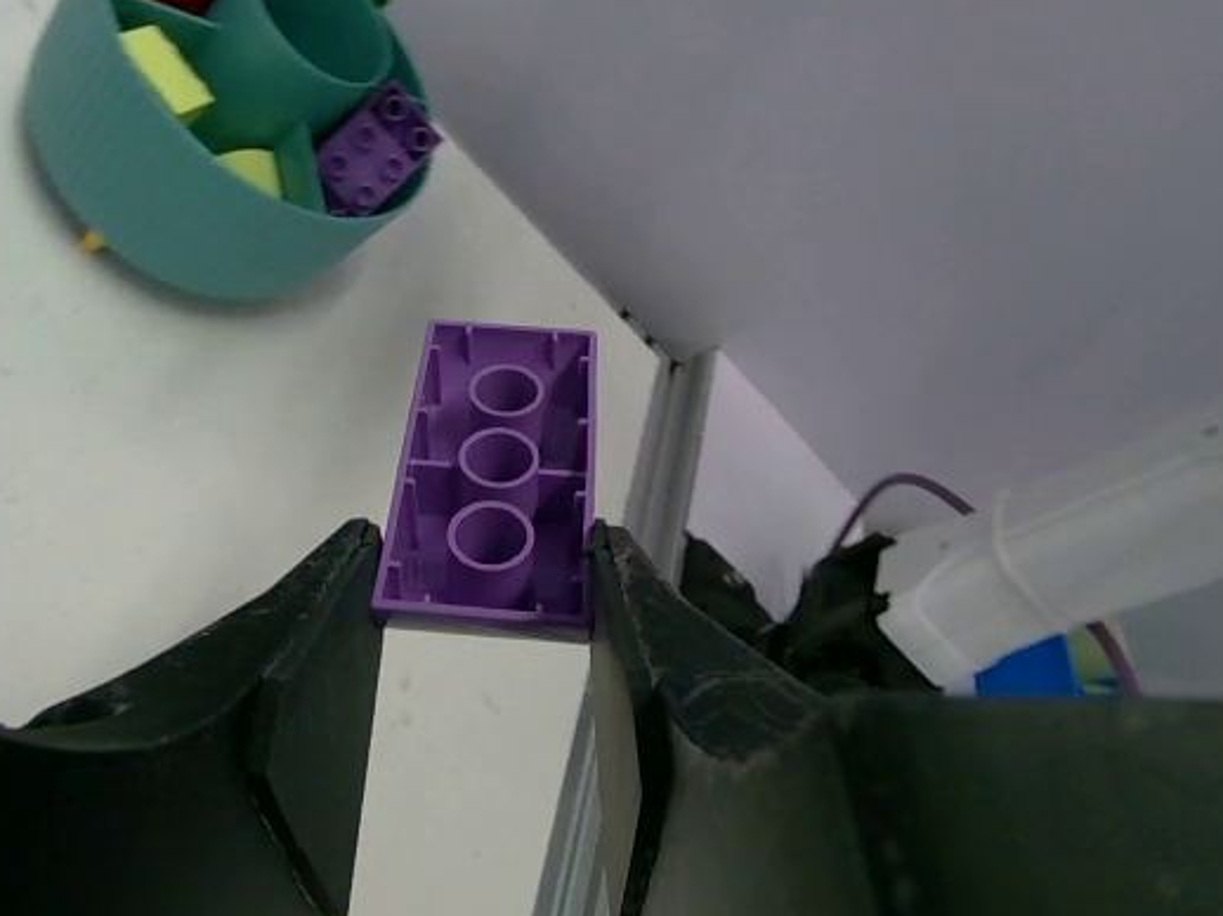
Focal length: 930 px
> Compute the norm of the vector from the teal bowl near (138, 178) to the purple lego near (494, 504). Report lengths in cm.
25.2 cm
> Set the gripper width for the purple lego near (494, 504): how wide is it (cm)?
3.2 cm
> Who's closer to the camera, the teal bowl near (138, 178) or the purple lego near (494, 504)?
the purple lego
